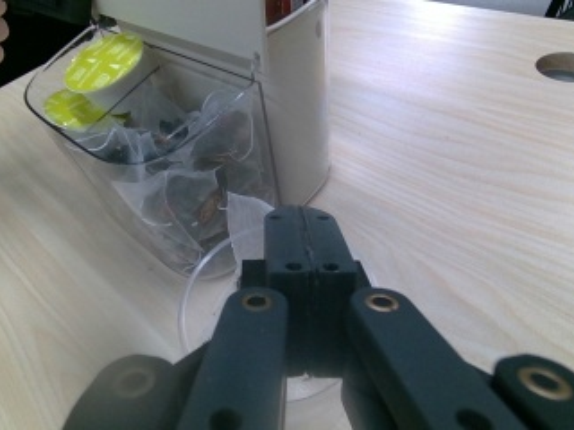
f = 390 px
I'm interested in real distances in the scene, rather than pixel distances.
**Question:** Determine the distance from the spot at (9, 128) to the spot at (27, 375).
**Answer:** around 30.7 centimetres

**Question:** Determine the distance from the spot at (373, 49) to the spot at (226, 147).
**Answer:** around 28.7 centimetres

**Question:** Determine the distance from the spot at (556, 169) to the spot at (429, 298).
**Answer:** around 14.0 centimetres

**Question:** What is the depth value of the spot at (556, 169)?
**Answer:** around 28.2 centimetres

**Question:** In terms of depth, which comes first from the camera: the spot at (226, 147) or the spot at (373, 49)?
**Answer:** the spot at (226, 147)

